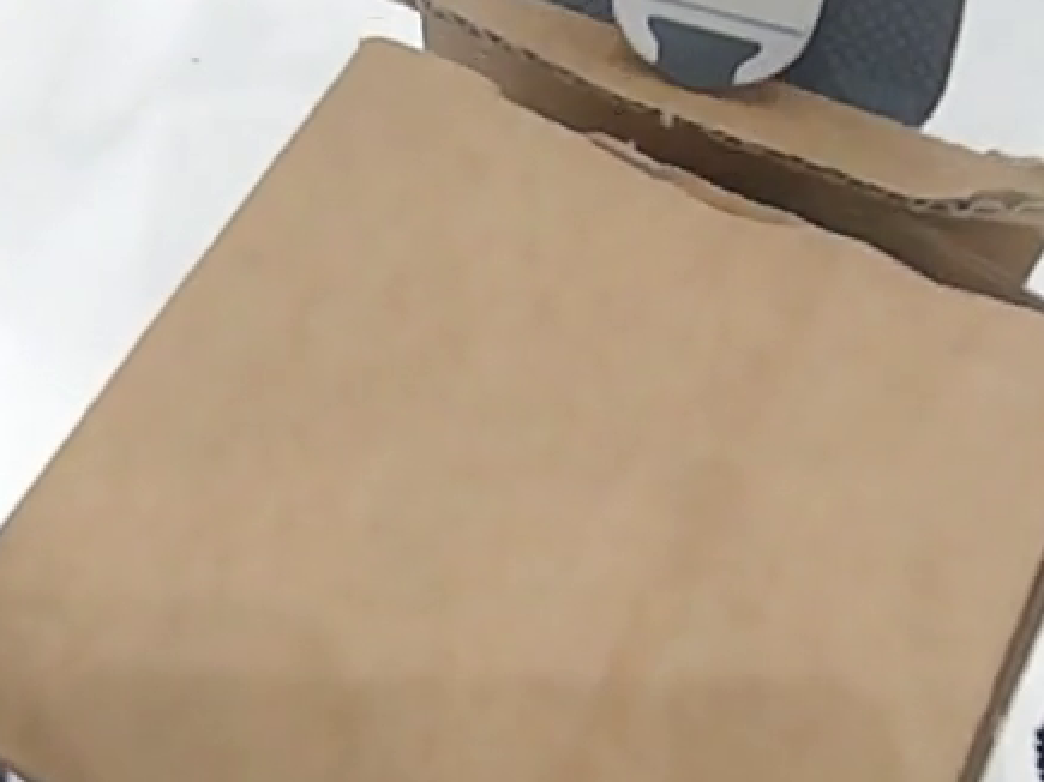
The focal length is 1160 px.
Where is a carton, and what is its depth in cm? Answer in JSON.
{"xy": [546, 572], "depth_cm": 9.7}
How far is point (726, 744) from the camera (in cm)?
9.1
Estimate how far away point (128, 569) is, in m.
0.097
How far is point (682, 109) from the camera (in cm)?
11.7
